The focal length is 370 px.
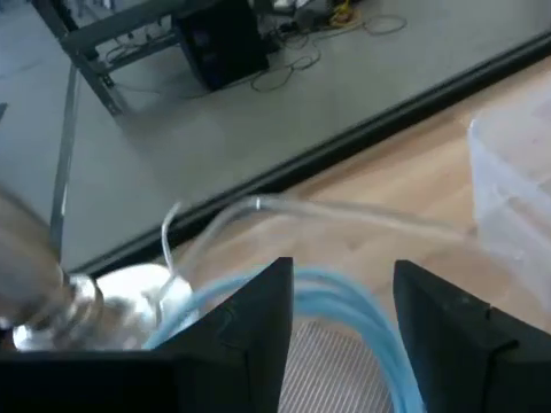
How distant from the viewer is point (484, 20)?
90.75 inches

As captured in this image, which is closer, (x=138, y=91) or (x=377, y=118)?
(x=377, y=118)

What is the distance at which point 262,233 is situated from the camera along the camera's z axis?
324 millimetres

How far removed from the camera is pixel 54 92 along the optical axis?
3436 mm

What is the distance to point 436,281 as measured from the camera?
0.281ft

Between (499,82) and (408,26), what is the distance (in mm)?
2522

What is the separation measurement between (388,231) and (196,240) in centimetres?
16.7

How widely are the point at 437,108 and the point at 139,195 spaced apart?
192.1 centimetres

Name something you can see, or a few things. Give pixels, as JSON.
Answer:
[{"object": "cable", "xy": [334, 285]}]

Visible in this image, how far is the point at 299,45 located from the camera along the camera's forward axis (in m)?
2.81

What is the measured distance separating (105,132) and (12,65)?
2019 mm

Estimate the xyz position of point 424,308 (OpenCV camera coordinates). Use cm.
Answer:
(3.3, 2.3, 8.0)

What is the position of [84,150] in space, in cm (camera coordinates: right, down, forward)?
(-128.3, -37.5, 263.0)

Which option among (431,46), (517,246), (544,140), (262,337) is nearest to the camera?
(262,337)

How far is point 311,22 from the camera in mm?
3029

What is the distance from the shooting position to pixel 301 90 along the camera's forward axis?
2320mm

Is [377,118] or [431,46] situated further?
[431,46]

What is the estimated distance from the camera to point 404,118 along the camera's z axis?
0.36 meters
